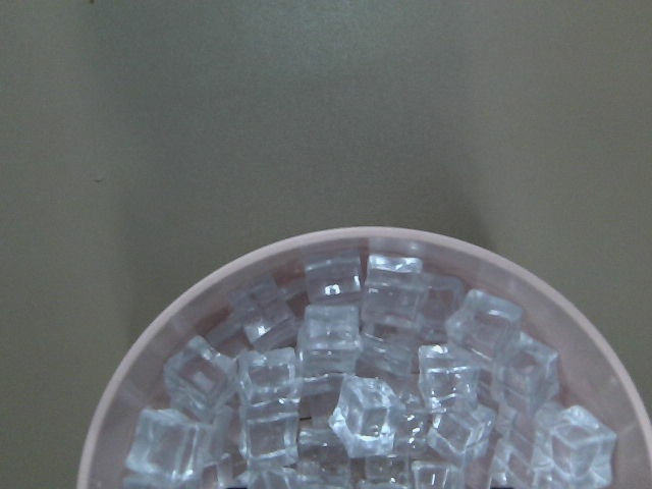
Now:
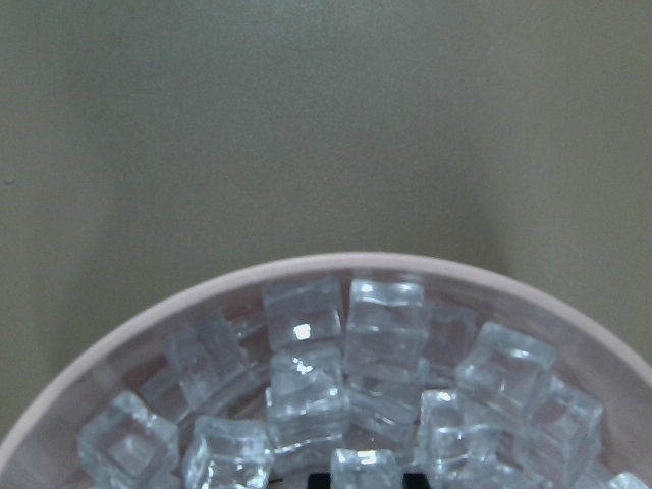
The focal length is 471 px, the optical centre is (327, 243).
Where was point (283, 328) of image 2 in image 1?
[317, 287]
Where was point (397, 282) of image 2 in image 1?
[403, 257]
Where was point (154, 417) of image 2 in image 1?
[218, 354]
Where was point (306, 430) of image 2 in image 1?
[329, 364]
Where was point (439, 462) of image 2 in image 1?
[432, 399]
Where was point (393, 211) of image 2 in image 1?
[403, 208]
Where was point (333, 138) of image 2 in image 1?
[355, 149]
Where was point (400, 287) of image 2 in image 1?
[405, 260]
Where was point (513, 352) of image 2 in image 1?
[490, 312]
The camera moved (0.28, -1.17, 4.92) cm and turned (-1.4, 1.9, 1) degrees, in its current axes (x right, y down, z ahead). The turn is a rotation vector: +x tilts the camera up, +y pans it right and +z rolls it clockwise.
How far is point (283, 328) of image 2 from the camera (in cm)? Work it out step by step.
Match in image 1: (317, 287)
Lens distortion: small
Corrected for the turn = (317, 287) rotated by (1.4, -1.9, -1) degrees = (302, 276)
Disparity in y = 276 - 328 = -52 px
Pixels from centre = 276 - 243 = 33 px
Depth = (focal length · move down - pixels from centre · move ahead) / disparity = (471 · (-1.17) - 33 · 4.92) / (-52) = (-551.07 - 162.36) / (-52) = -713.43 / (-52) = 13.7 cm
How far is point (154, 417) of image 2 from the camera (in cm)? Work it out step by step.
Match in image 1: (218, 354)
Lens distortion: small
Corrected for the turn = (218, 354) rotated by (1.4, -1.9, -1) degrees = (204, 345)
Disparity in y = 345 - 417 = -72 px
Pixels from centre = 345 - 243 = 102 px
Depth = (focal length · move down - pixels from centre · move ahead) / disparity = (471 · (-1.17) - 102 · 4.92) / (-72) = (-551.07 - 501.84) / (-72) = -1052.91 / (-72) = 14.6 cm
